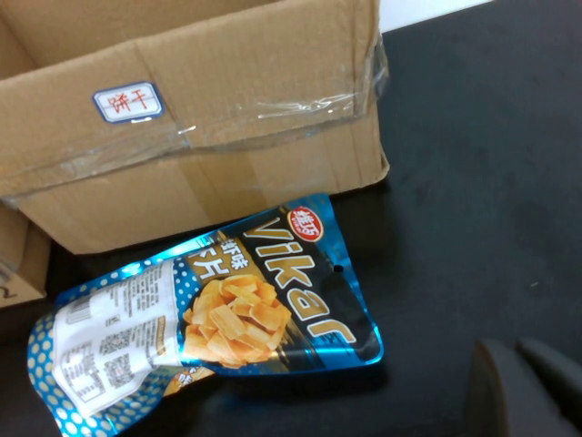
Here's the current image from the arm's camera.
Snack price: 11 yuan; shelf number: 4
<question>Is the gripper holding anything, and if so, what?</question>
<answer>nothing</answer>
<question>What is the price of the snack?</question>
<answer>11 yuan</answer>
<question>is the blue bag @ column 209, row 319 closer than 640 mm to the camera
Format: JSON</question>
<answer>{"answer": true}</answer>
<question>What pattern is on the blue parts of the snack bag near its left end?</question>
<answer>white polka dots</answer>
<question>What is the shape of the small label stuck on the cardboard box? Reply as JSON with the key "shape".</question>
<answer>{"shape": "rectangle"}</answer>
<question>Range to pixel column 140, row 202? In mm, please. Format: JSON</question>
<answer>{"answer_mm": 433}</answer>
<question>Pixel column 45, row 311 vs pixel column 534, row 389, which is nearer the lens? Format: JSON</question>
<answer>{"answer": "pixel column 534, row 389"}</answer>
